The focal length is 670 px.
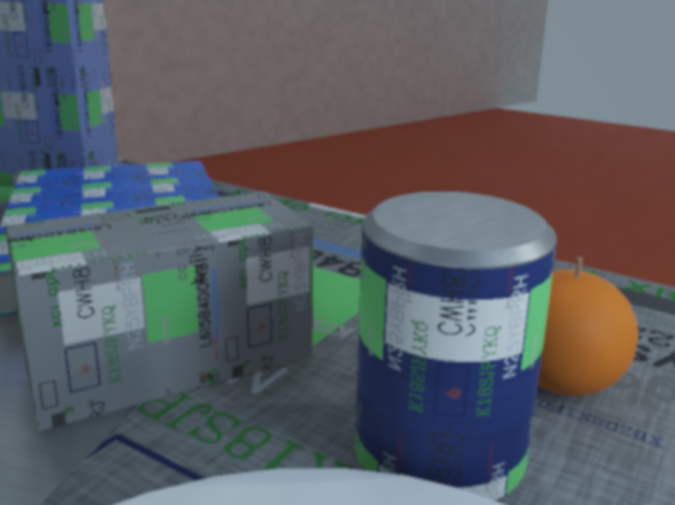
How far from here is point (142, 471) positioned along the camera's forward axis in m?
0.288

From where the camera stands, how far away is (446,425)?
0.247 metres

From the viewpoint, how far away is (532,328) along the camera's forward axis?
0.793ft

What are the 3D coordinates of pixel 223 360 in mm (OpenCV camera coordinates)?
(-56, 53, 342)

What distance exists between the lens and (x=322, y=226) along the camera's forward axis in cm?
55.7

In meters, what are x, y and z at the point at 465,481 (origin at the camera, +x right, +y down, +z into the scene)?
(0.049, 0.086, 0.256)

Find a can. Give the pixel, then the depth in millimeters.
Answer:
[451,338], 233 millimeters

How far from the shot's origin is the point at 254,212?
0.355 m

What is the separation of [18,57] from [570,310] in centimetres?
51.6

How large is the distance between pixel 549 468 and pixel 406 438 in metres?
0.077

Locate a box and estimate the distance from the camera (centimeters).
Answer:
(5, 63), 59.6 centimeters

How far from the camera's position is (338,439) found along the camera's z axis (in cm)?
30.6

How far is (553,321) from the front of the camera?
12.24 inches

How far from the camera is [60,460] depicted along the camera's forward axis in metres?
0.293
